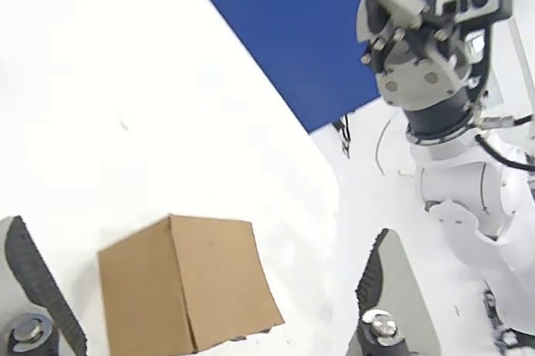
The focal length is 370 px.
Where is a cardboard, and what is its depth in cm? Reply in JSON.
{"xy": [183, 286], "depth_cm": 20.3}
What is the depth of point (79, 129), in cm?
27.9
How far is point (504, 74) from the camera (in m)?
5.33
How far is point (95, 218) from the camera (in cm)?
26.7
